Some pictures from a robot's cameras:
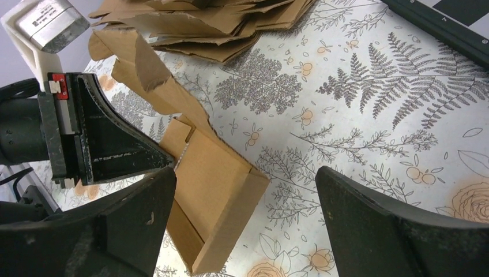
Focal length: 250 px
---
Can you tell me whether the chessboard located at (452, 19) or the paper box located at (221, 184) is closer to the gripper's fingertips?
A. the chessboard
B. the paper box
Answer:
B. the paper box
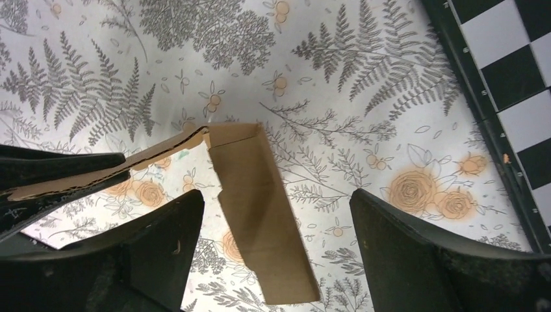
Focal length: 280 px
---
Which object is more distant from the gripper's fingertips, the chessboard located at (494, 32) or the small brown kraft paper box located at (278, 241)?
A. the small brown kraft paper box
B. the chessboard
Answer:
B. the chessboard
